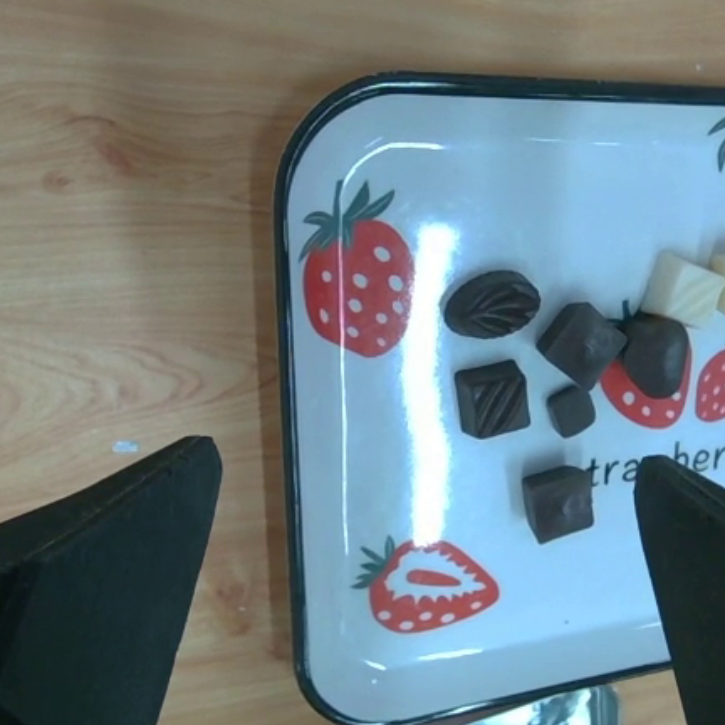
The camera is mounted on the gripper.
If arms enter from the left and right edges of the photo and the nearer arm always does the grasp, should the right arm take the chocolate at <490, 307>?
yes

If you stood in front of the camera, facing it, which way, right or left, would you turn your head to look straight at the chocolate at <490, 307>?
left

